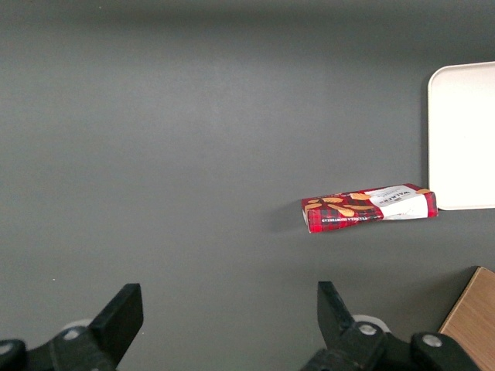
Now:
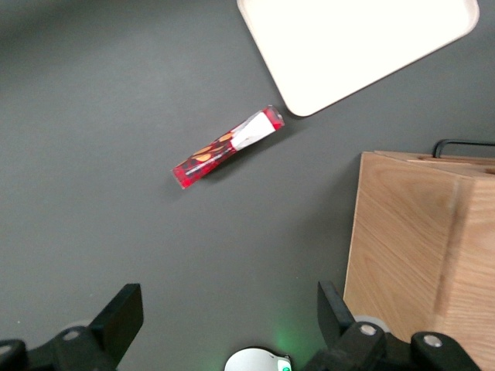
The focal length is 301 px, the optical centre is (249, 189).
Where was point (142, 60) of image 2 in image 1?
[310, 91]
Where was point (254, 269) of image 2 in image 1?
[317, 332]
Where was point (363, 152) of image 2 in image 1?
[482, 267]
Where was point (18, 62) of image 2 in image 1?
[193, 43]
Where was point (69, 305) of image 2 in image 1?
[112, 286]
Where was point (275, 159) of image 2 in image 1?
[391, 236]
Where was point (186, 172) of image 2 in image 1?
[323, 219]
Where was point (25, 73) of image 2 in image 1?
[193, 54]
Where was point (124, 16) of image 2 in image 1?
[314, 45]
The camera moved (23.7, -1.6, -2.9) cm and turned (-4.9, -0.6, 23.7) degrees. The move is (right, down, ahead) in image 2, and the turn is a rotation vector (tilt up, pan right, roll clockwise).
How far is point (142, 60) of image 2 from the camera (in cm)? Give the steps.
Same point in image 1: (310, 91)
Lens distortion: small
Corrected for the turn = (310, 91) rotated by (4.9, 0.6, -23.7) degrees = (264, 44)
Shift in x = 264 - 142 = 122 px
Pixels from centre = 264 - 249 = 15 px
Depth = (focal length · move right - pixels from centre · move ahead) / shift = (301 · 23.7 - 15 · (-2.9)) / 122 = (7133.7 - (-43.5)) / 122 = 7177.2 / 122 = 58.8 cm
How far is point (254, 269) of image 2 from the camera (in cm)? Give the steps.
Same point in image 1: (317, 332)
Lens distortion: small
Corrected for the turn = (317, 332) rotated by (4.9, 0.6, -23.7) degrees = (363, 264)
Shift in x = 363 - 254 = 109 px
Pixels from centre = 363 - 249 = 114 px
Depth = (focal length · move right - pixels from centre · move ahead) / shift = (301 · 23.7 - 114 · (-2.9)) / 109 = (7133.7 - (-330.6)) / 109 = 7464.3 / 109 = 68.5 cm
